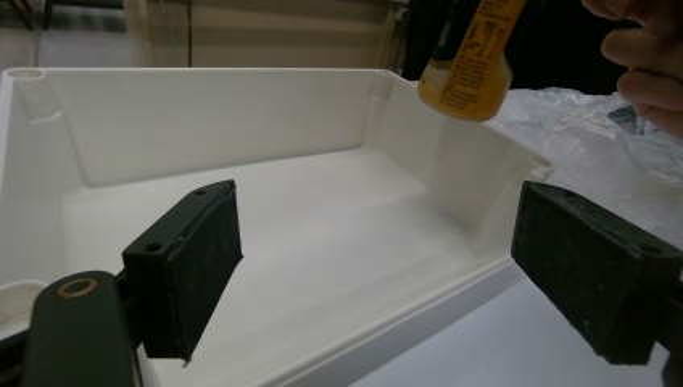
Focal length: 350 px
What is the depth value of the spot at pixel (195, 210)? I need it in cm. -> 8.2 centimetres
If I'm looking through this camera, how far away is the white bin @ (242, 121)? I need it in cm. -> 29.2 centimetres
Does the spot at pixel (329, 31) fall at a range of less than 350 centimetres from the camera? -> Yep
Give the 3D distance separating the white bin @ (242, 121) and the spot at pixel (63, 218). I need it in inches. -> 5.5 inches
